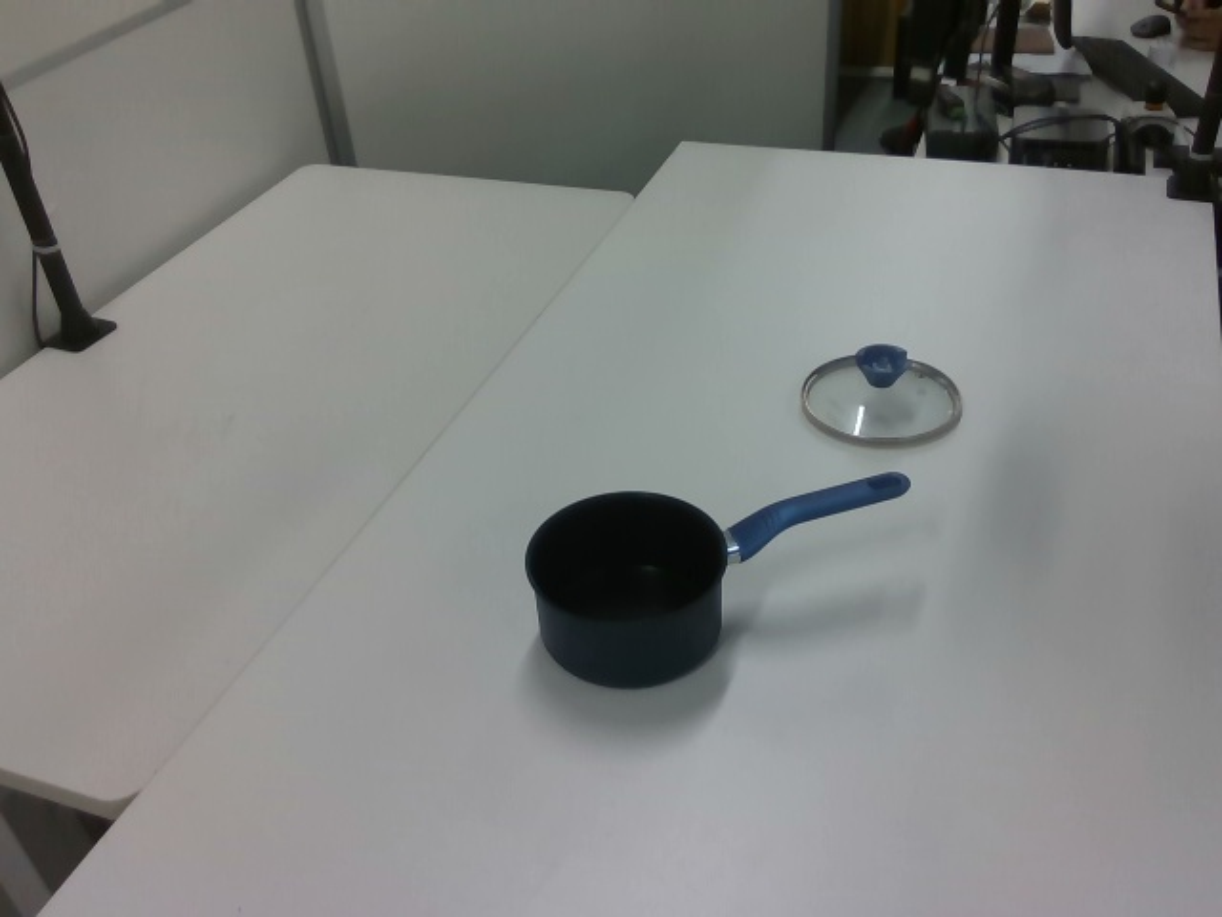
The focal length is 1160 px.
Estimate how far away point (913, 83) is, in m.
1.02
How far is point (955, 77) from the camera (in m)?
1.10
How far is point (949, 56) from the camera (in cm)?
109.6
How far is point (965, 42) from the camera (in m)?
1.08
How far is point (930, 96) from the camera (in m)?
1.03
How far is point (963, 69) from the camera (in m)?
1.09
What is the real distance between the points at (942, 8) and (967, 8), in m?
0.05
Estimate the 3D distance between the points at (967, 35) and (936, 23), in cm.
12.1
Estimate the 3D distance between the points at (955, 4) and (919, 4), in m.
0.04
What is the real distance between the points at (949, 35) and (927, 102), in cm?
5.8
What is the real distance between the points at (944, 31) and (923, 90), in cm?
5.1
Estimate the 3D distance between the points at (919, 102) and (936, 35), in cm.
6.6
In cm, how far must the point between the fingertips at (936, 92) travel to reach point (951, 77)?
4.4
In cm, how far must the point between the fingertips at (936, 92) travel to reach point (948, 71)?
4.5
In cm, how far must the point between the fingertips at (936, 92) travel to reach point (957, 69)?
4.5
